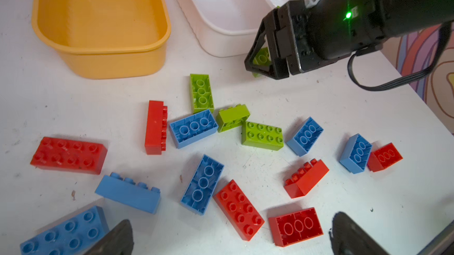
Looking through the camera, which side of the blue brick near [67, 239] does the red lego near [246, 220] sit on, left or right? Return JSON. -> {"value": "right"}
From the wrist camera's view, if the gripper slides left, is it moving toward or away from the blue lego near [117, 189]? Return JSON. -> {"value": "toward"}
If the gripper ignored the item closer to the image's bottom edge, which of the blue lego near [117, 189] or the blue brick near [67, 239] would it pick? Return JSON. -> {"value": "the blue lego"}
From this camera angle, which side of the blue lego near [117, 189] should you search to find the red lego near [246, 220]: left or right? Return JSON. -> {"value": "right"}
